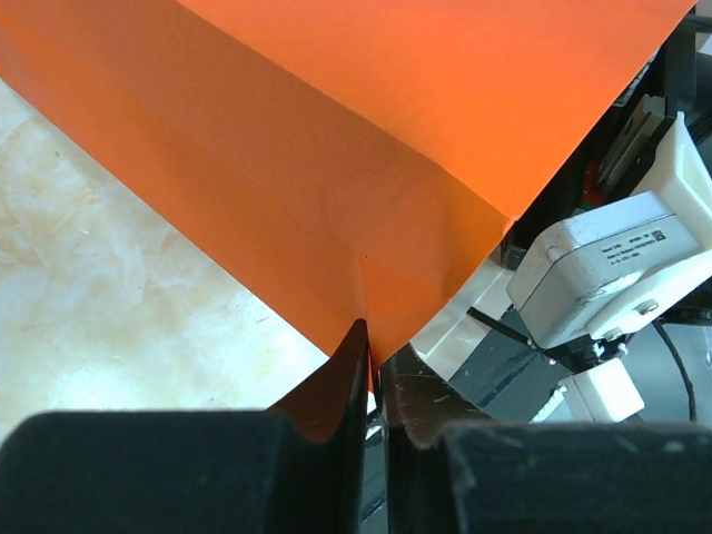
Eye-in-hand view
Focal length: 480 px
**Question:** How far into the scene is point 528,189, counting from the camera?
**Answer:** Somewhere near 7.4 centimetres.

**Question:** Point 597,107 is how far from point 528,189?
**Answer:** Estimated: 2.4 centimetres.

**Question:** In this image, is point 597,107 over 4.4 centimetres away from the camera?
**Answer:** Yes

